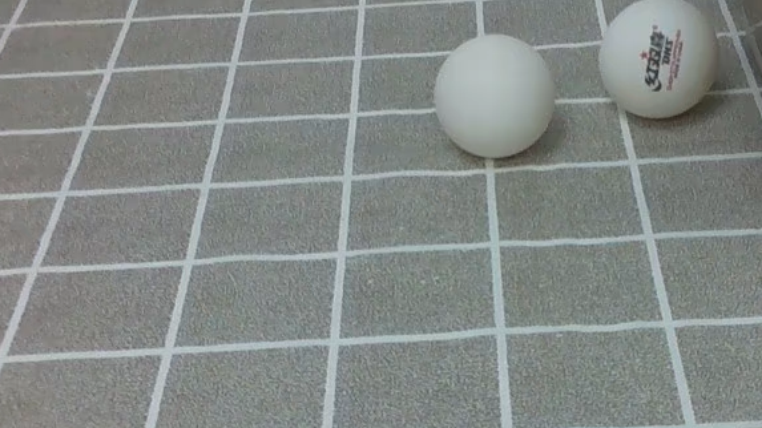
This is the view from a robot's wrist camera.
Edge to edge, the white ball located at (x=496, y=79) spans 1.5 inches.
